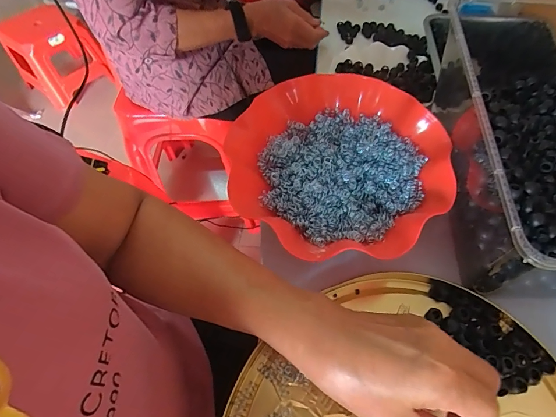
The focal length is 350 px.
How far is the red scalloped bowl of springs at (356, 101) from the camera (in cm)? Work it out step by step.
Endpoints: (227, 182), (456, 182)
Physical size ≈ 24.5 cm
Size in pixels = 456 - 227 = 229 px
Depth = focal length * physical size / size in pixels = 350 * 24.5 / 229 = 37.4 cm
